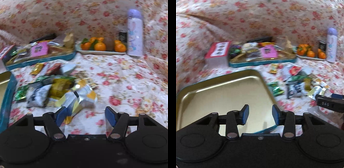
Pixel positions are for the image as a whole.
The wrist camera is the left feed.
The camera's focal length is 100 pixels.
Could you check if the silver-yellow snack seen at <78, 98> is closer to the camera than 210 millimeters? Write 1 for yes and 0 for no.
1

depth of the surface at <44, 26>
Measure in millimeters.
about 368 millimeters

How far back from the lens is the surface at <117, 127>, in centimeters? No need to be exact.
about 6 centimeters

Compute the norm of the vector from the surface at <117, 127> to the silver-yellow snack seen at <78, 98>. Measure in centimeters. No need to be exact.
about 9 centimeters

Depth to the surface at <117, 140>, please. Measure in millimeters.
about 50 millimeters

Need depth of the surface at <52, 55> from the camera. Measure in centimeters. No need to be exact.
about 30 centimeters

